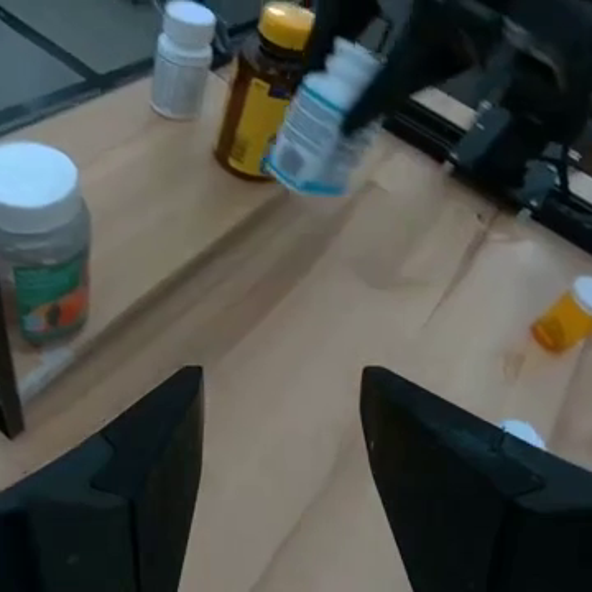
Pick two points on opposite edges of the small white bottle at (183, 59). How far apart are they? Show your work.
Physical size ~ 5.2 cm
Edge pixels: (154, 56), (212, 63)
Apparent size = sqrt((212 - 154)**2 + (63 - 56)**2) = 58 px
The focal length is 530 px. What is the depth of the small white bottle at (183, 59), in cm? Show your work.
Depth = focal length * physical size / apparent size = 530 * 5.2 / 58 = 47.5 cm
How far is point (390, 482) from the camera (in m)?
0.09
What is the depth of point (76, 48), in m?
2.45
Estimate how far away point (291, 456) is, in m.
0.38
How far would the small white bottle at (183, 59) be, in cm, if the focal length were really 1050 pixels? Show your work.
Depth = focal length * physical size / apparent size = 1050 * 5.2 / 58 = 94.1 cm
